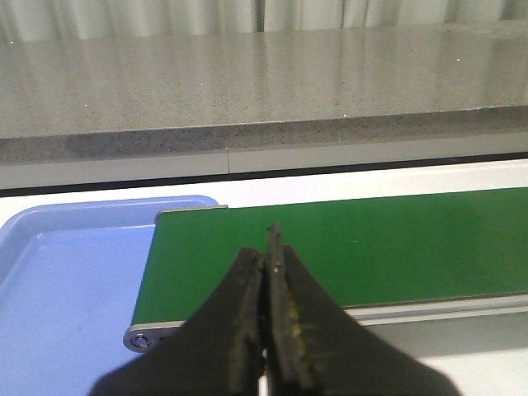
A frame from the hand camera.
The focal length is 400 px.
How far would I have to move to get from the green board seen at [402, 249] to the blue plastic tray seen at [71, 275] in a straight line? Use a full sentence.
The estimated distance from the blue plastic tray seen at [71, 275] to the green board seen at [402, 249] is 35.3 cm.

